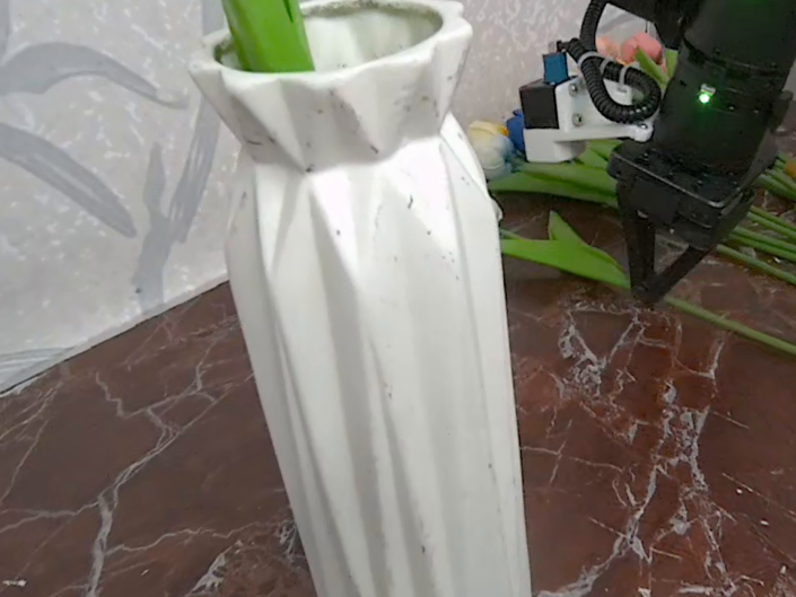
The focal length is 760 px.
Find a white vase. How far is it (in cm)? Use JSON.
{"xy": [362, 245], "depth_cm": 18.7}
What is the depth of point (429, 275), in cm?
19.6
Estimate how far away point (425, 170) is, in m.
0.19
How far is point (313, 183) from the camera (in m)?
0.18
